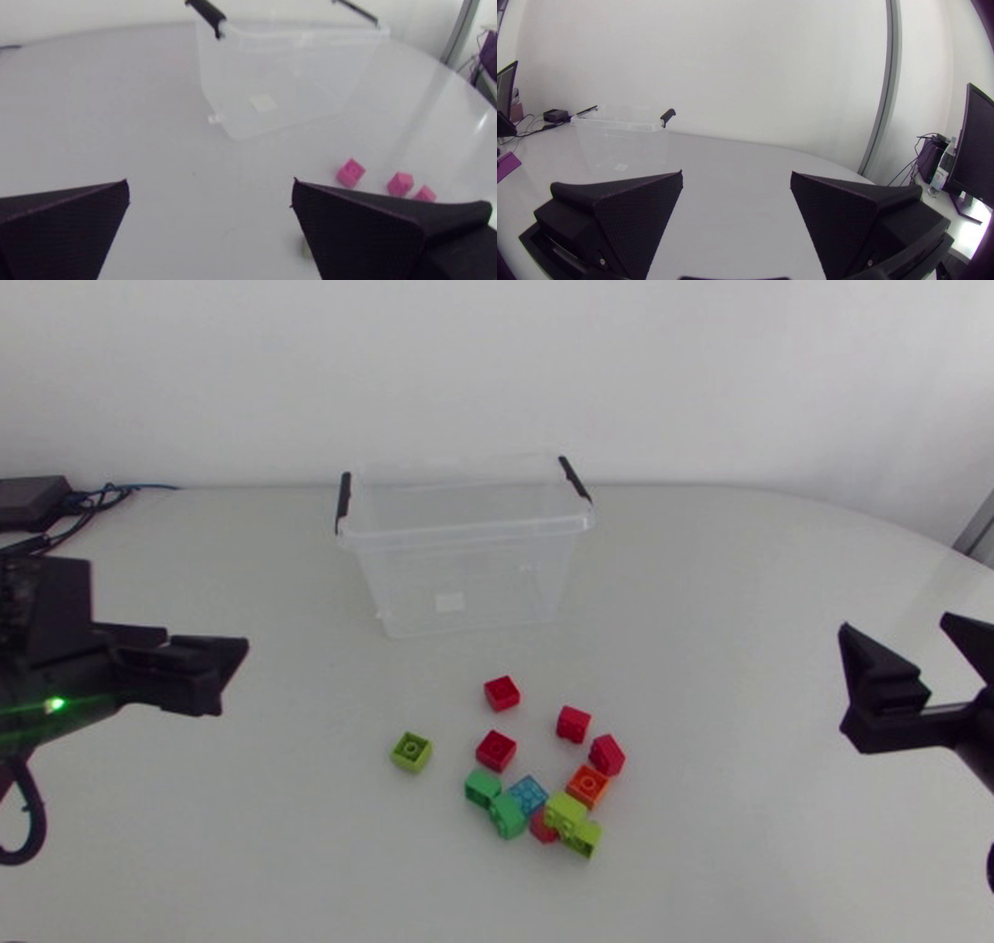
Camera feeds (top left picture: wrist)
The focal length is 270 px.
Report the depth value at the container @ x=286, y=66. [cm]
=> It's 31.2 centimeters away.
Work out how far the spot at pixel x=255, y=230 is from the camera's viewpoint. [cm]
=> Roughly 30.4 centimeters.
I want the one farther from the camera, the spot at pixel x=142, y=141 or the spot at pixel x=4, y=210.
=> Looks like the spot at pixel x=142, y=141.
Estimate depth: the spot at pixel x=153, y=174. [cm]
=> The depth is 33.2 centimeters.
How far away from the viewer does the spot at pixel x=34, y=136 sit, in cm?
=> 32.9 centimeters.
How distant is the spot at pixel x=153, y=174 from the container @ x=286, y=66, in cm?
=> About 21.6 centimeters apart.
